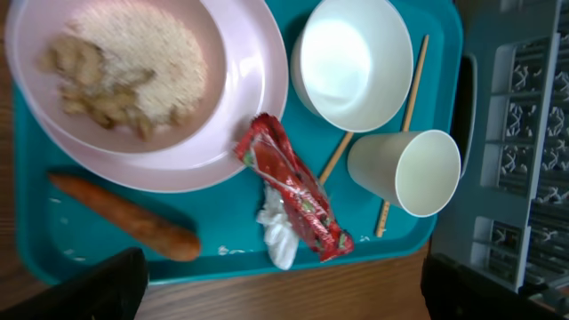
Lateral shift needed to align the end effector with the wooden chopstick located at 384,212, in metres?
right 0.116
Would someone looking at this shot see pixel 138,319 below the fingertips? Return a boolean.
true
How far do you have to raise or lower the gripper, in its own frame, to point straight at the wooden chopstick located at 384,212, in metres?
down 0.132
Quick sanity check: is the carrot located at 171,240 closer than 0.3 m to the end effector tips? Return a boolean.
true
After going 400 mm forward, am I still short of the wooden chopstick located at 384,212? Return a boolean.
false
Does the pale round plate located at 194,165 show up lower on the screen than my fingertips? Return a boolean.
false
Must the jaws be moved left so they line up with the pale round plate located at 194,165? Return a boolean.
true
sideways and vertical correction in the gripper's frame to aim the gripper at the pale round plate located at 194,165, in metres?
left 0.078 and down 0.041
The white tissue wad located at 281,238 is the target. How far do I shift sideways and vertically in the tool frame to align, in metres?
left 0.003 and down 0.108
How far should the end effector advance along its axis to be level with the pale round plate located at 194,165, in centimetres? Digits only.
14.9
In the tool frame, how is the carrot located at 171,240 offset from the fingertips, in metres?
left 0.090, down 0.084 and forward 0.105
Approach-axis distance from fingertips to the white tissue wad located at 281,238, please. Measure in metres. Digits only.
0.135
